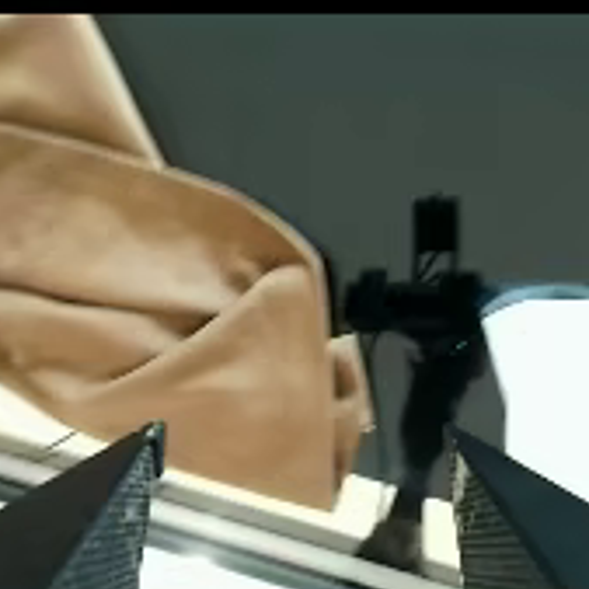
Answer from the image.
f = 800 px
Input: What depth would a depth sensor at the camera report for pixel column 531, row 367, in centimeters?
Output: Around 38.4 centimeters
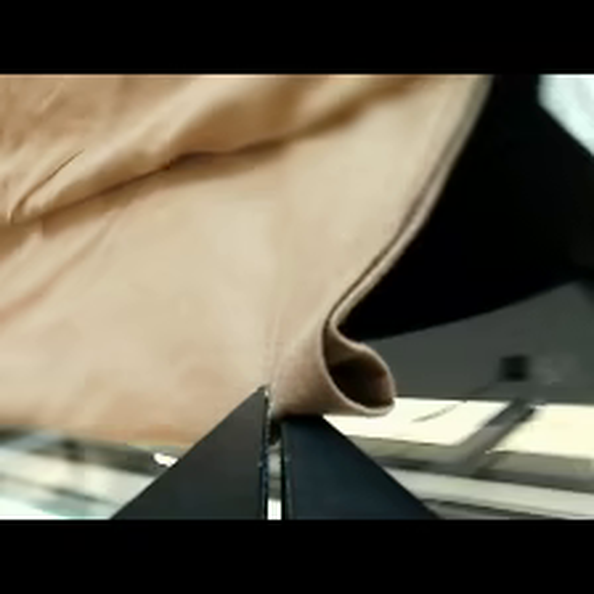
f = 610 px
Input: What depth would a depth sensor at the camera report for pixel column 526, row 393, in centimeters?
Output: Around 23.6 centimeters
